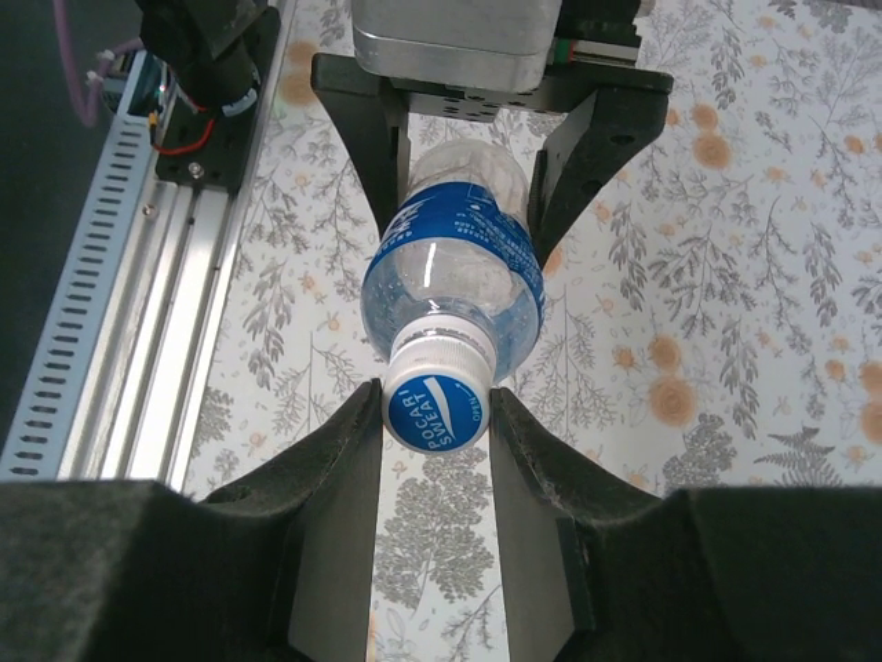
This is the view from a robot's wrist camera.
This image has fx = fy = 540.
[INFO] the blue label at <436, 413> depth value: 14 cm
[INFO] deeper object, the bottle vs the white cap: The bottle
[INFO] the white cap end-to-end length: 4 cm
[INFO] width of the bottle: 6 cm
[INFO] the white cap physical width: 3 cm
